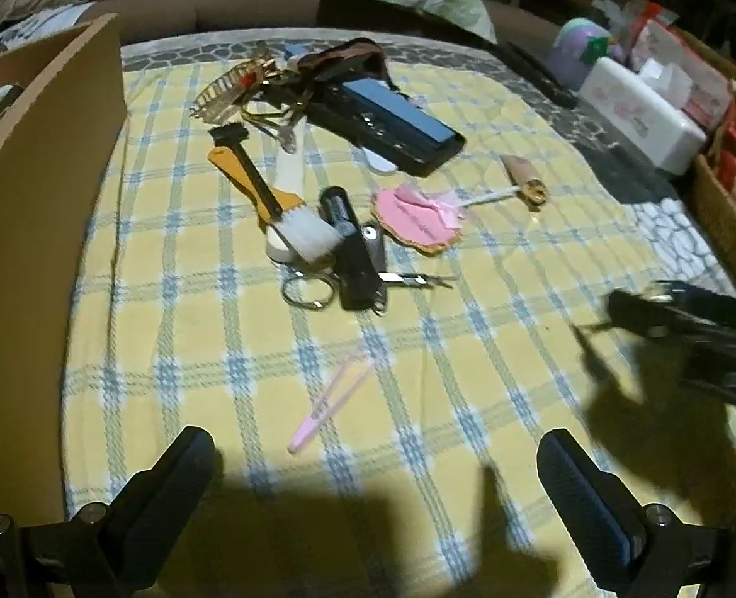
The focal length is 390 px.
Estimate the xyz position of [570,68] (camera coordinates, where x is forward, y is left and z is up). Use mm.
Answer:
(479, -319, 373)

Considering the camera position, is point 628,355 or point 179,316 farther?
point 628,355

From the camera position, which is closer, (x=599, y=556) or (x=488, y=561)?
(x=599, y=556)

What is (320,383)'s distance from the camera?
0.149m

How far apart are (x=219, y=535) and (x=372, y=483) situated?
58 mm

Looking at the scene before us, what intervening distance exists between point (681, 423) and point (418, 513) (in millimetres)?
176

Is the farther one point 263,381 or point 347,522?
point 263,381

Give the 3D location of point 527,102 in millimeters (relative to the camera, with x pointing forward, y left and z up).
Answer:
(401, -192, 241)

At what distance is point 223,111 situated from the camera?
0.832 ft

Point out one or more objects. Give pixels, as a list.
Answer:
- cardboard box [1,242]

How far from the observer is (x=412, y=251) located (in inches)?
7.90

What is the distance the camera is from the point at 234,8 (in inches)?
26.22

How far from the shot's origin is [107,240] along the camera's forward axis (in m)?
0.166

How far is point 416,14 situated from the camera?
0.771m

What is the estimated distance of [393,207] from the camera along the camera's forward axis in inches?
8.50

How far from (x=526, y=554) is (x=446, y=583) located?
36mm

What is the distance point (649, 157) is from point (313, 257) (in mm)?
440

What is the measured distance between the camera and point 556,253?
0.745ft
